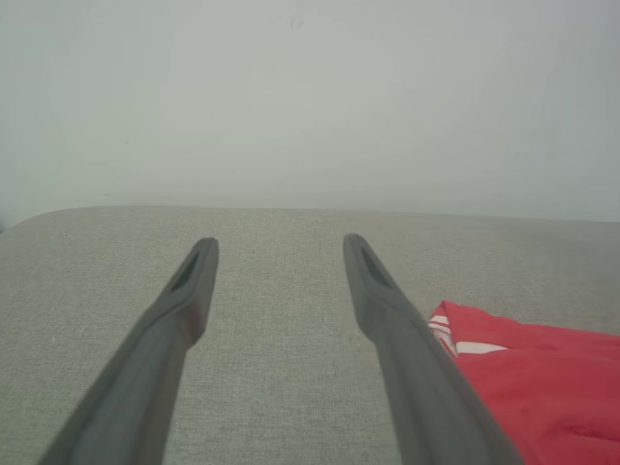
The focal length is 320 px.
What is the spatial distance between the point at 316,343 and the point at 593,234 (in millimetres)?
480

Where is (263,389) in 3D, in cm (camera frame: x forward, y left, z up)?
(22.9, 3.4, -11.2)

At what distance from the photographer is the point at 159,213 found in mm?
458

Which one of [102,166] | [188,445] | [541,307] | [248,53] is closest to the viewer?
[188,445]

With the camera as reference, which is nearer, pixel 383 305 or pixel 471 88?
pixel 383 305

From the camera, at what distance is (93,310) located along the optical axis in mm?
277

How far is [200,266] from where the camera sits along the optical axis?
0.087m

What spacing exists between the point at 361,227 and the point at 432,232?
9.7cm

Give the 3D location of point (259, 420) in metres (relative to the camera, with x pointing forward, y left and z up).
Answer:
(0.210, 0.034, -0.124)

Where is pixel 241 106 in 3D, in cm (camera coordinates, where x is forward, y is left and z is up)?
(57.0, 12.5, 23.3)

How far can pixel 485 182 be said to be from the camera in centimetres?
68.1

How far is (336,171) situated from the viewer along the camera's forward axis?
64.5cm

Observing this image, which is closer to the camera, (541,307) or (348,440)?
(348,440)

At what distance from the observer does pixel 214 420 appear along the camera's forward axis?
8.16 inches

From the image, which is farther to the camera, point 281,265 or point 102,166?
point 102,166

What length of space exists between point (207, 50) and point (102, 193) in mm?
371

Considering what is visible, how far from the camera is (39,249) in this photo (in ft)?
1.181

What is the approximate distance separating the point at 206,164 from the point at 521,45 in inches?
24.21

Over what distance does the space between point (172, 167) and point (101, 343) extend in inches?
17.62

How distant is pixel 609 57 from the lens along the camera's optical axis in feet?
1.858

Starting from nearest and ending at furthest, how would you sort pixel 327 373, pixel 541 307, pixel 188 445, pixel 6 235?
pixel 188 445
pixel 327 373
pixel 541 307
pixel 6 235

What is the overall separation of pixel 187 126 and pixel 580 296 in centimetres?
63.1

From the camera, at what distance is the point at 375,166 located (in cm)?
64.4
